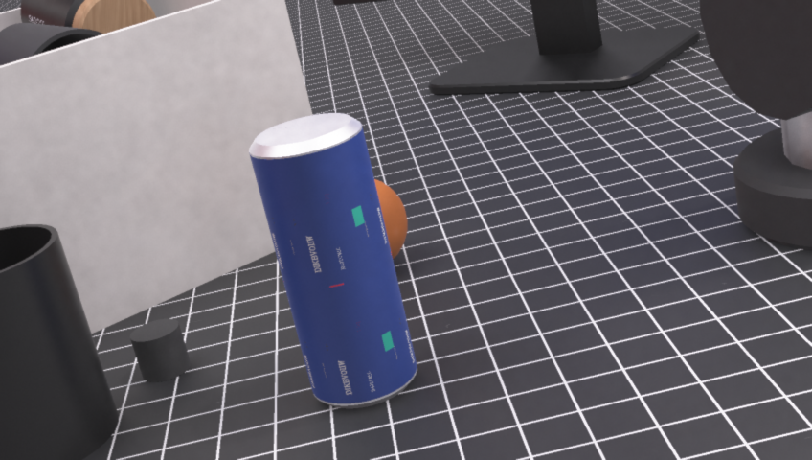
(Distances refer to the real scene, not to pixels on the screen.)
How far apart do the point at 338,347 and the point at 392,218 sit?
0.538 ft

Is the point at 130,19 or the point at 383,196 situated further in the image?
the point at 130,19

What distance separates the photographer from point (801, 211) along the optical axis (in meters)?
0.610

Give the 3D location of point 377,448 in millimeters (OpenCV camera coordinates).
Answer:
(-13, 97, 522)

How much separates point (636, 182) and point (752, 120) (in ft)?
0.422

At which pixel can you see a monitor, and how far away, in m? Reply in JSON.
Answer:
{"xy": [564, 55], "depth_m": 1.105}

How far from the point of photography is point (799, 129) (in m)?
0.630

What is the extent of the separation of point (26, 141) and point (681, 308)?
380 mm

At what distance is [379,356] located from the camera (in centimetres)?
55.1

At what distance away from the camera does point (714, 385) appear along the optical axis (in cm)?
51.3

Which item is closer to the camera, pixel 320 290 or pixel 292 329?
pixel 320 290

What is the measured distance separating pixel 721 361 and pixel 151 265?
14.56 inches

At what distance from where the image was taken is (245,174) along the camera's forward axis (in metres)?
0.770

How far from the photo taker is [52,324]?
553 millimetres

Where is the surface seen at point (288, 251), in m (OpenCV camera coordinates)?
(-0.054, 0.010, 0.536)

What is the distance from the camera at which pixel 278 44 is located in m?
0.769

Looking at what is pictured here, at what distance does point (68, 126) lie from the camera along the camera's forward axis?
693mm

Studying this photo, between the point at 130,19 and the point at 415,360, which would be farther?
the point at 130,19
